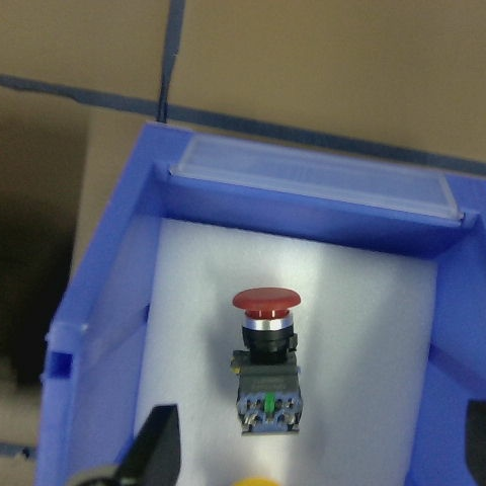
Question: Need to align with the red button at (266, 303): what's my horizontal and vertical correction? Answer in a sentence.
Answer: The horizontal and vertical correction to target the red button at (266, 303) is 22 mm left and 15 mm up.

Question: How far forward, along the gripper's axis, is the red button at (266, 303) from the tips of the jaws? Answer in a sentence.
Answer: Only counting the approach direction, the red button at (266, 303) is forward of the fingertip plane by 95 mm.

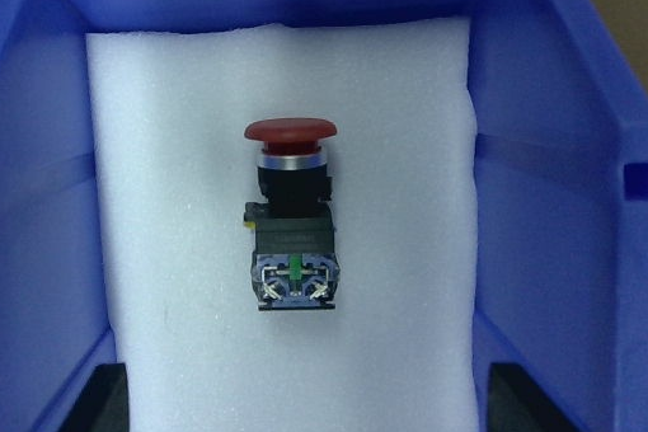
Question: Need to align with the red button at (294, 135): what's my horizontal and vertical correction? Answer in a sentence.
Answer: The horizontal and vertical correction to target the red button at (294, 135) is 3 mm left and 60 mm up.

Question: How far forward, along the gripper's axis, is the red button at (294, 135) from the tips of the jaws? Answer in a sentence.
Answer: Only counting the approach direction, the red button at (294, 135) is forward of the fingertip plane by 75 mm.

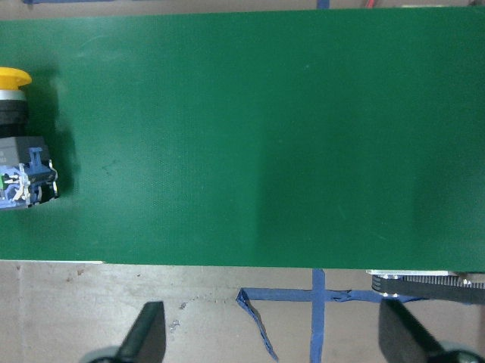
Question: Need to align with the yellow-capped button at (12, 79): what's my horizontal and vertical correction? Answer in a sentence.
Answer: The horizontal and vertical correction to target the yellow-capped button at (12, 79) is 144 mm left and 111 mm up.

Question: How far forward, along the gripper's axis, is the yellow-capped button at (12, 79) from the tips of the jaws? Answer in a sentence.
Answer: Only counting the approach direction, the yellow-capped button at (12, 79) is forward of the fingertip plane by 52 mm.

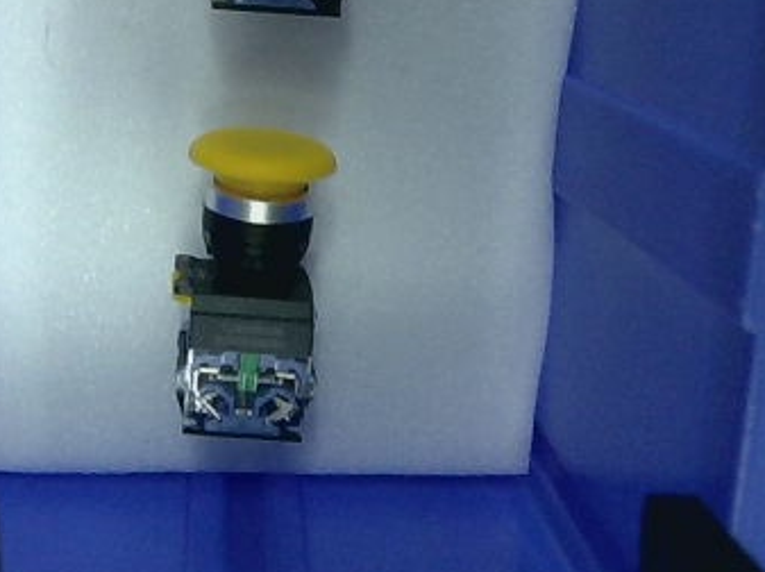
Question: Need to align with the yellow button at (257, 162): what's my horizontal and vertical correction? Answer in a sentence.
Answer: The horizontal and vertical correction to target the yellow button at (257, 162) is 11 mm left and 39 mm up.

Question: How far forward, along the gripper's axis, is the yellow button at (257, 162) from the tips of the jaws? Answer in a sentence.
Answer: Only counting the approach direction, the yellow button at (257, 162) is forward of the fingertip plane by 110 mm.

